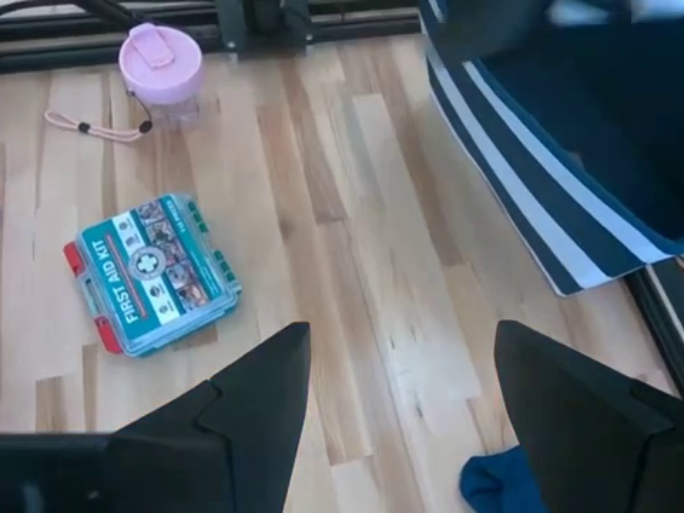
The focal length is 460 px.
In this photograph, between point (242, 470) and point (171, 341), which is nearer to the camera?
point (242, 470)

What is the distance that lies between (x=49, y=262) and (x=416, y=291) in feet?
1.355

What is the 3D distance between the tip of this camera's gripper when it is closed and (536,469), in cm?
3.9

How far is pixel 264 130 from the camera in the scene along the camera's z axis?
0.614 m

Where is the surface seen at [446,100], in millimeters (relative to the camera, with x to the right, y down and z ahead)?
(125, -187, 546)

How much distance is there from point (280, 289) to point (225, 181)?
15.9 centimetres

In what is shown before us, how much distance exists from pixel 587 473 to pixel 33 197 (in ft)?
2.067

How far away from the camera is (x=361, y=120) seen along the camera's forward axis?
634mm

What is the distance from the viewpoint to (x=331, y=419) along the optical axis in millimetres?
475

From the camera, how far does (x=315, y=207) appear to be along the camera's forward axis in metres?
0.574

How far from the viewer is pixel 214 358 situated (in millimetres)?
491

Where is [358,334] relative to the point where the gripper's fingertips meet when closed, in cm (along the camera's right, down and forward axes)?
(0.3, 6.8, 40.6)

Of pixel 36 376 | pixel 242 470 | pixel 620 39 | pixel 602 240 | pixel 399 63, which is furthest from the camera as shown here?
pixel 399 63

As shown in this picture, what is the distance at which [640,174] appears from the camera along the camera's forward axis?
572 mm

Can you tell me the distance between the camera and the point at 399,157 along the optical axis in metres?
0.614

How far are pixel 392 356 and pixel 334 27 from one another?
0.487 metres

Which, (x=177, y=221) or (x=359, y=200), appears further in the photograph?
(x=359, y=200)

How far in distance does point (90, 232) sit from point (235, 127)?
228 mm

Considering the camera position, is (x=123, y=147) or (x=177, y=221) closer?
(x=177, y=221)

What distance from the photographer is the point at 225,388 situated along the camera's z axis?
2.79 inches

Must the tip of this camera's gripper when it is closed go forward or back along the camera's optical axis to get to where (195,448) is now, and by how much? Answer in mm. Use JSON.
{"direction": "back", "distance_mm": 57}

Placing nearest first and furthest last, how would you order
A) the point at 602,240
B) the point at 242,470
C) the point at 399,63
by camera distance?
1. the point at 242,470
2. the point at 602,240
3. the point at 399,63

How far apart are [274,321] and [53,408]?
0.229 m

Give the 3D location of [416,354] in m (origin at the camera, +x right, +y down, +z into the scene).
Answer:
(0.083, 0.109, 0.510)

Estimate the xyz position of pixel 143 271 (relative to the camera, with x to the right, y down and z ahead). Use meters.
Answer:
(-0.200, 0.015, 0.470)

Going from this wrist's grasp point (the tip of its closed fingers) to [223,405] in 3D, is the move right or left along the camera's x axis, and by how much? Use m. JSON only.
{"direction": "left", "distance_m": 0.032}

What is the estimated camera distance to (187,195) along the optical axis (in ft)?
1.850
